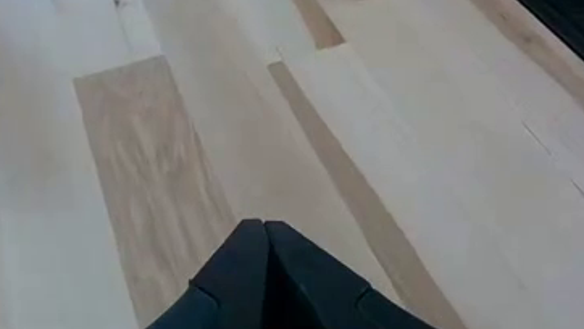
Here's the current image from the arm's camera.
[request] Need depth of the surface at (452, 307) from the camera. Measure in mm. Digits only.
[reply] 195
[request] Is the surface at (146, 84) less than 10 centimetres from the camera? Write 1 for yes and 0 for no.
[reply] 0
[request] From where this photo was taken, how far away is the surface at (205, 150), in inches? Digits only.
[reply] 8.8
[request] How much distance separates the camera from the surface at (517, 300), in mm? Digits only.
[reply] 199
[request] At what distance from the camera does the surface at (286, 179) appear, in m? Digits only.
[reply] 0.219
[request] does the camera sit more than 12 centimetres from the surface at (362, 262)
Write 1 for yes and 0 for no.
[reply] 1
